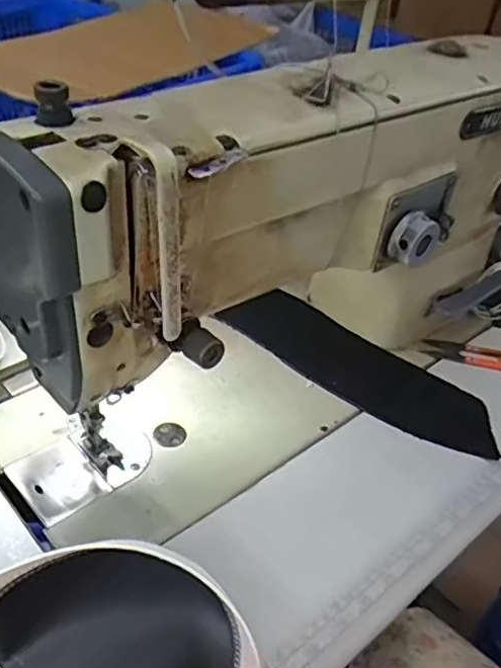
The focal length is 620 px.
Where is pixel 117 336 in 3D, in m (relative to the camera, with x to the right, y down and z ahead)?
(-0.073, 0.002, 0.338)

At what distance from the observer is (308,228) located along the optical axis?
0.401m

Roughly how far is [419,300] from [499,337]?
0.095 m

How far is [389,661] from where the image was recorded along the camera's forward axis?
0.488m

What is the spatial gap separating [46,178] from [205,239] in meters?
0.094

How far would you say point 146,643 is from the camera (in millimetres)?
309

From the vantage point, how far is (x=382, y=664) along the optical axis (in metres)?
0.488

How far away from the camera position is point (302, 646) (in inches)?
13.84

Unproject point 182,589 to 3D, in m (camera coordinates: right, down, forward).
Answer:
(-0.036, 0.135, 0.315)

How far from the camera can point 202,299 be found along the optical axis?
1.220ft

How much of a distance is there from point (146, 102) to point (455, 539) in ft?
1.127

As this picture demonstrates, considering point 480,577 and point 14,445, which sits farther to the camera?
point 480,577

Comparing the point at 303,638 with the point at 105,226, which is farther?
the point at 303,638

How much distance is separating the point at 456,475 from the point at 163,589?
0.253m

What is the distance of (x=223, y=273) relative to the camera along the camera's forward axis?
1.214 ft

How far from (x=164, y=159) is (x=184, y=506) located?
242 millimetres

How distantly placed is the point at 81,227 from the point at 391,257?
0.801ft

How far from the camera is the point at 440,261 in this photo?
0.583 meters

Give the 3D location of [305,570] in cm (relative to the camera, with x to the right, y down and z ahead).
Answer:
(3.5, 15.3, 38.9)

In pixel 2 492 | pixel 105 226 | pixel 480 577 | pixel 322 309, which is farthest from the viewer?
pixel 480 577

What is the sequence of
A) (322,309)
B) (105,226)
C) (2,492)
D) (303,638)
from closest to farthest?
(105,226), (303,638), (2,492), (322,309)

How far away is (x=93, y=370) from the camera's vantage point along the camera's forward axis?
13.46 inches

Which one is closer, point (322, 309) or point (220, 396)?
point (220, 396)
